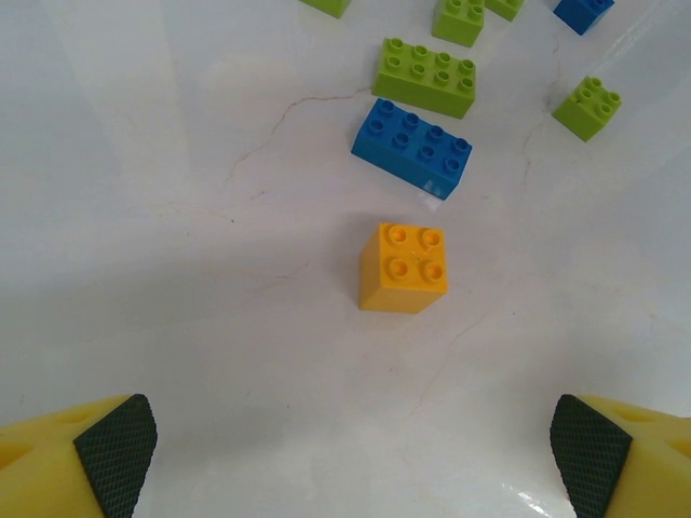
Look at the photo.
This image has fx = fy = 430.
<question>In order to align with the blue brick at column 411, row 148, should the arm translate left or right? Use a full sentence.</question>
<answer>Relative to the gripper, the blue brick at column 411, row 148 is on the right.</answer>
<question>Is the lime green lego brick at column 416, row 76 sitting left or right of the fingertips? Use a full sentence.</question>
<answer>The lime green lego brick at column 416, row 76 is positioned to the gripper's right.</answer>
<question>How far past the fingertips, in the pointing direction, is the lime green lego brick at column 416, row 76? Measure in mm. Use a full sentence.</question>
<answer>The along-axis distance from the fingertips to the lime green lego brick at column 416, row 76 works out to 215 mm.</answer>
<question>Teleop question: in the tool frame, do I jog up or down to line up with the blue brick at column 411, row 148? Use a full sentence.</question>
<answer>To aim directly at the blue brick at column 411, row 148, the end effector must shift, in its own frame, up.</answer>
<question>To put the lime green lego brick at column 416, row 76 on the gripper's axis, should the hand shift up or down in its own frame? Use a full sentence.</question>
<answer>To aim directly at the lime green lego brick at column 416, row 76, the end effector must shift, in its own frame, up.</answer>
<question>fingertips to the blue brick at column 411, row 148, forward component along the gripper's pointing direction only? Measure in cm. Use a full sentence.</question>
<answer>For the fingertips to be even with the blue brick at column 411, row 148, the arm must advance 17.5 cm.</answer>
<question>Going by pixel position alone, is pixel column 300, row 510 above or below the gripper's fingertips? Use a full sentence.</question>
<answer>Pixel column 300, row 510 appears below the gripper's fingertips in the photo.</answer>
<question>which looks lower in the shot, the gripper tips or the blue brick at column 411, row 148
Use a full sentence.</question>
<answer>In the shot, the gripper tips appear lower than the blue brick at column 411, row 148.</answer>
